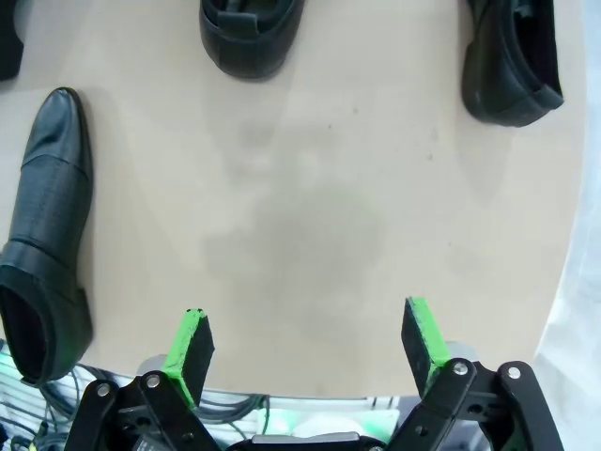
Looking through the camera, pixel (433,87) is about 28cm away.
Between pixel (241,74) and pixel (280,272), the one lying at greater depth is pixel (280,272).
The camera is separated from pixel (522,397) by 7cm.
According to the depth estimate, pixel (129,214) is 29cm from the camera.
